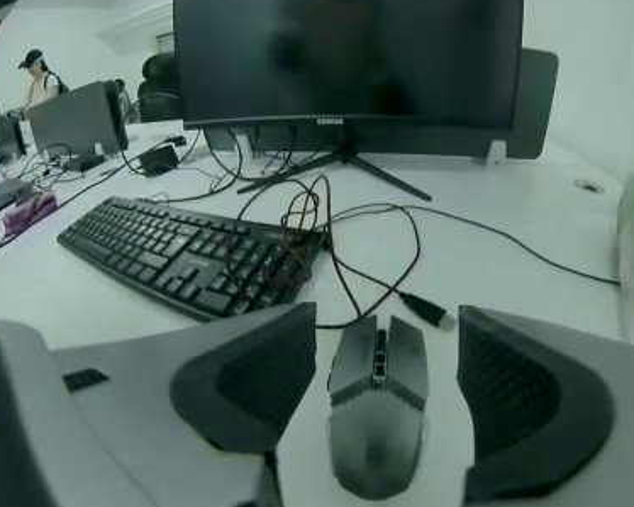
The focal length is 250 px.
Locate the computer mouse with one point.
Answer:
[375, 412]

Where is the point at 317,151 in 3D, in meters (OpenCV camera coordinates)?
(-0.005, -0.224, 0.549)

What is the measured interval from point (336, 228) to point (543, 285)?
0.851ft

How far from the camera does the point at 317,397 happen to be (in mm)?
187

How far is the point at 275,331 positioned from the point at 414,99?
38.8cm

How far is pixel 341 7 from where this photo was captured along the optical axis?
0.272 meters

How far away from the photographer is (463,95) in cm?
29.8

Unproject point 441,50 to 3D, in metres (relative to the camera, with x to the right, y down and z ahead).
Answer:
(0.171, -0.295, 0.267)

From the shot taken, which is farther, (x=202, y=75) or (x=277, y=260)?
(x=202, y=75)

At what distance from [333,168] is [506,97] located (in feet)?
1.146

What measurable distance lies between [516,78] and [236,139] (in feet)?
1.934

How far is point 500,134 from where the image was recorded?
39.8cm

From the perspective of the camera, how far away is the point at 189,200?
46.4cm

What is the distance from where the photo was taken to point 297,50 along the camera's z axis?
330 millimetres

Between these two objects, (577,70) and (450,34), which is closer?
(450,34)

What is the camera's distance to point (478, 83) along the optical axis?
279 millimetres

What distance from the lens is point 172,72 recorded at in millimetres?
1244
